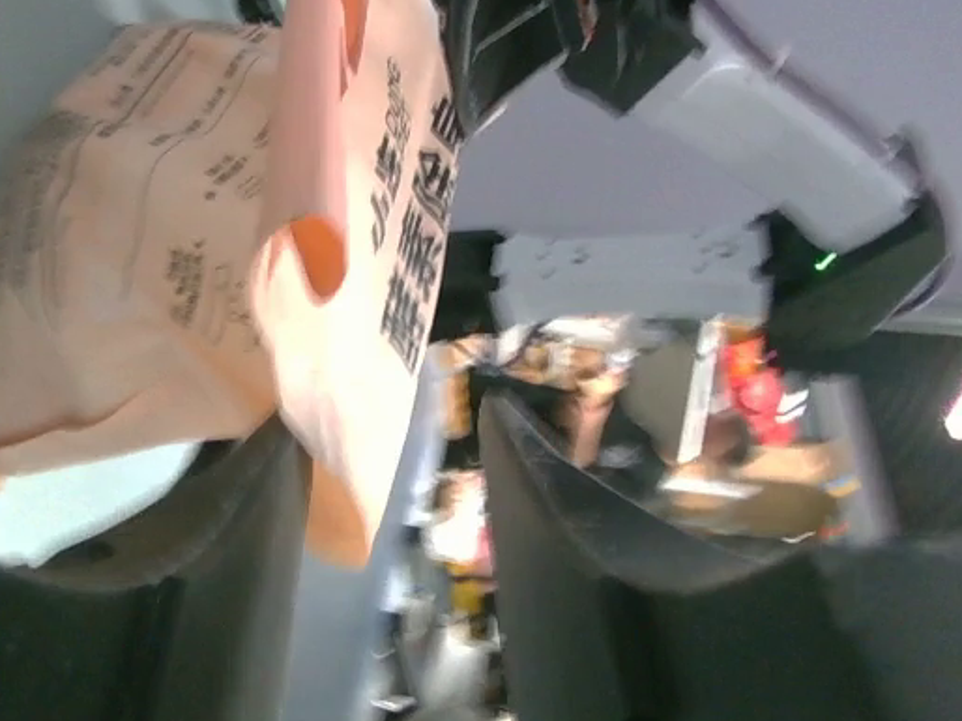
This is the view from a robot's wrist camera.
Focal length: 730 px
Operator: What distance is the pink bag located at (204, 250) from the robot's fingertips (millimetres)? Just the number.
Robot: 83
